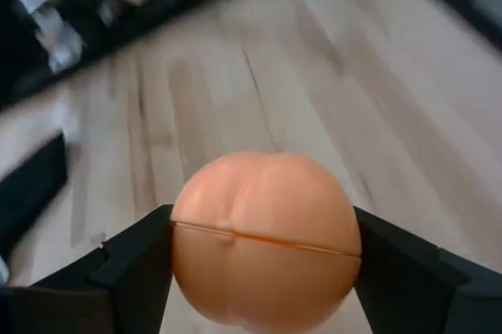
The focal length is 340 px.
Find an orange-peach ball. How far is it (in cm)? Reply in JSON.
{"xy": [263, 243], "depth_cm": 7.6}
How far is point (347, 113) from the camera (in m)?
0.26
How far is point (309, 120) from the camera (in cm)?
27.1
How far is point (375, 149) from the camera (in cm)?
23.7
